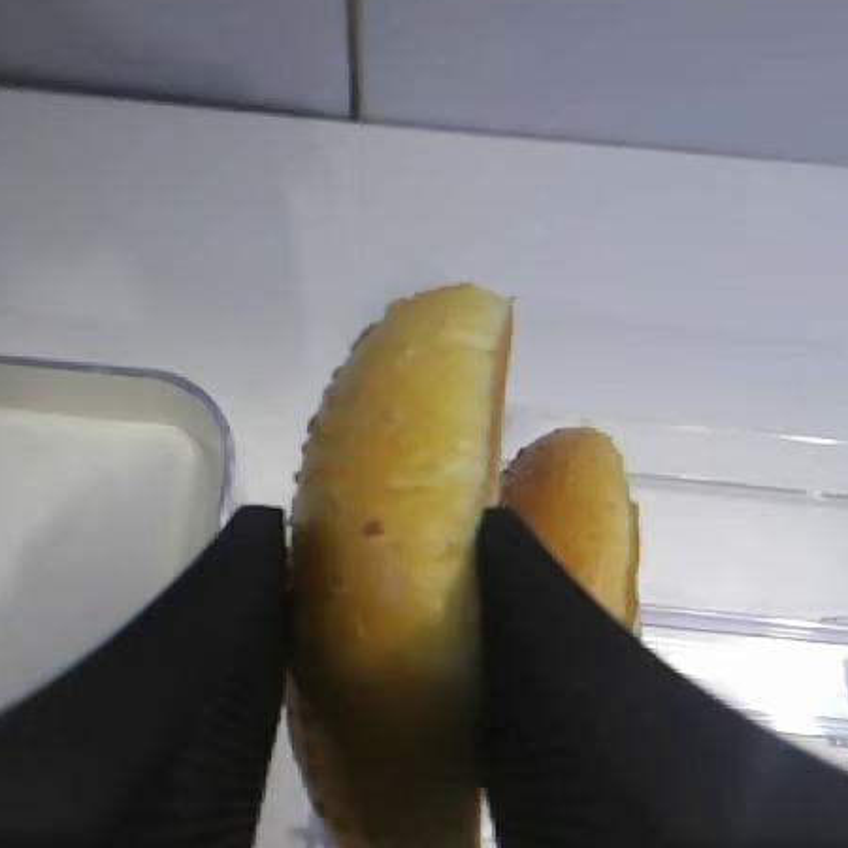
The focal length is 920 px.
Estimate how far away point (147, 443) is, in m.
0.311
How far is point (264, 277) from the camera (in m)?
0.334
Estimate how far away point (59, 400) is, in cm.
30.7
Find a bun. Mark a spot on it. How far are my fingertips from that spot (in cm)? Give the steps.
Where the fingertips would meet: at (386, 555), depth ≈ 12.2 cm
Bun: at (404, 451), depth ≈ 11.0 cm
Ahead = object depth - fingertip depth = 11.0 - 12.2 = -1.2 cm
Right of the fingertips ≈ 0.2 cm
Down from the fingertips ≈ -1.5 cm
Distance = √(ahead² + right² + down²) = √((-1.2)² + 0.2² + (-1.5)²) = 1.9 cm
